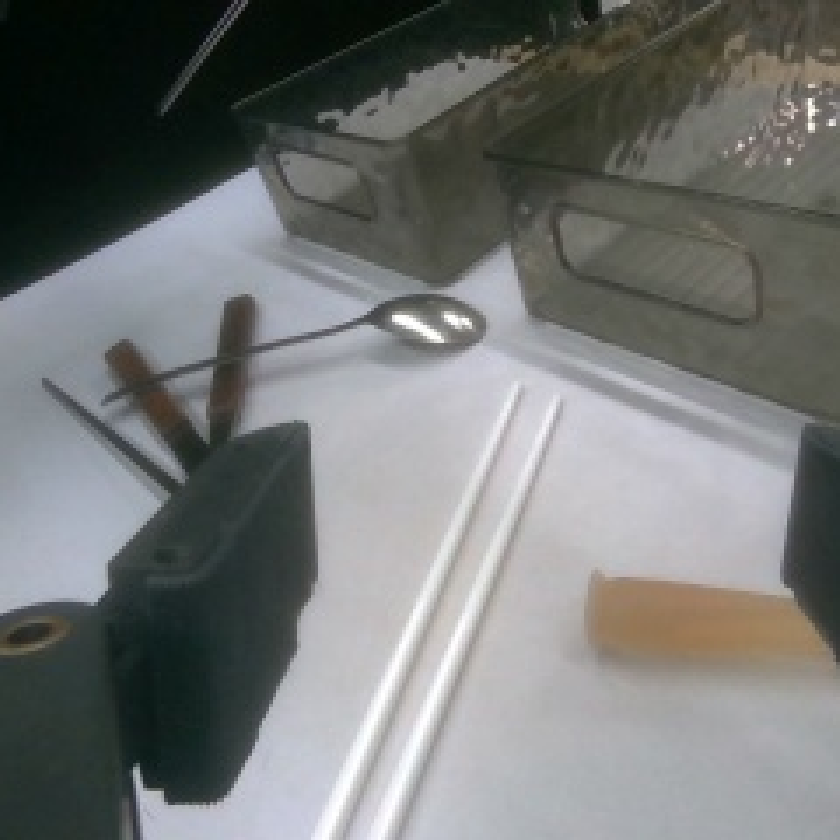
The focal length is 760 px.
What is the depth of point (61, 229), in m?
1.120
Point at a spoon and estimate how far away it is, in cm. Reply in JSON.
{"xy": [428, 320], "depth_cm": 34.6}
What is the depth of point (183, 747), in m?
0.069
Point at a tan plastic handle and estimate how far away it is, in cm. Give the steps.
Position in the image: (649, 617)
Opposite edges: (704, 657), (710, 591)
Size in the image = √((710 - 704)² + (657 - 591)²) = 66 px
Physical size ≈ 1.7 cm
Distance from the camera = focal length · physical size / size in the image = 760 · 1.7 / 66 = 19.6 cm
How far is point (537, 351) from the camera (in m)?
0.319
